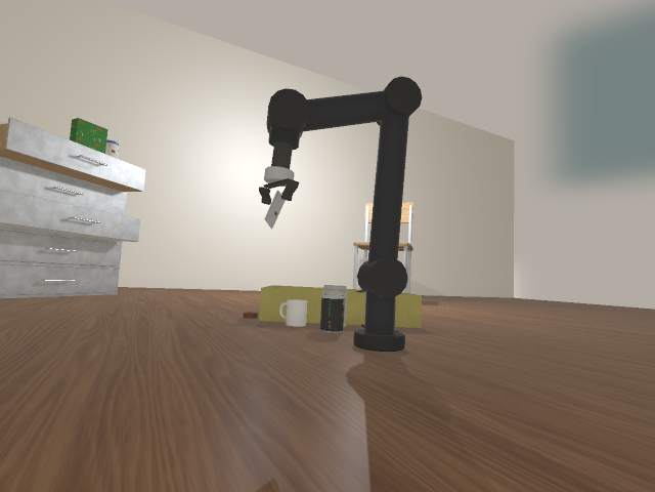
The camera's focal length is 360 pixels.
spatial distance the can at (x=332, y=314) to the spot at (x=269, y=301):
30.6 cm.
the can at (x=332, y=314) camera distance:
111.4 cm.
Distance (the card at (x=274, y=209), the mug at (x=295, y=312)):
45.6 cm.
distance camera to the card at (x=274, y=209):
89.1 cm.
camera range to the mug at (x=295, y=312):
122.2 cm.
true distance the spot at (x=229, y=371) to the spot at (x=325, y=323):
52.4 cm.
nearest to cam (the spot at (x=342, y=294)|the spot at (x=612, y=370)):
The spot at (x=612, y=370).
